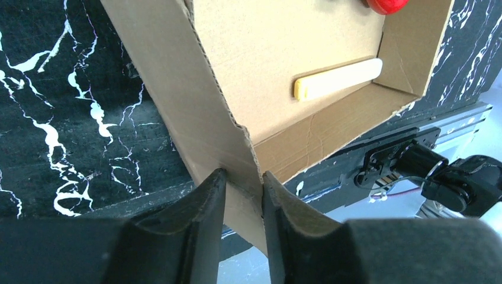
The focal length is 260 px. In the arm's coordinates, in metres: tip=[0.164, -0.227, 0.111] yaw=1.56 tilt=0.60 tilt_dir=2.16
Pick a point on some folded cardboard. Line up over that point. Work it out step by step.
Folded cardboard: pixel (177, 89)
Spot straight below the gripper: (242, 174)
Offset right in the picture ≈ -0.026 m
Offset up in the picture ≈ 0.051 m
Picture right, in the arm's axes = (cos(yaw), sin(yaw)) = (cos(1.56), sin(1.56)) = (0.011, 1.000)
Picture up, in the arm's axes = (-sin(yaw), cos(yaw)) = (-1.000, 0.011)
Move = offset right × picture right + offset up × picture up = -0.026 × (0.011, 1.000) + 0.051 × (-1.000, 0.011) = (-0.051, -0.025) m
New position = tip + move = (0.164, -0.227) + (-0.051, -0.025) = (0.113, -0.252) m
Distance to move = √((-0.051)² + (-0.025)²) = 0.057 m
Lined up already (within 0.02 m)? 0.057 ≥ 0.02, so no
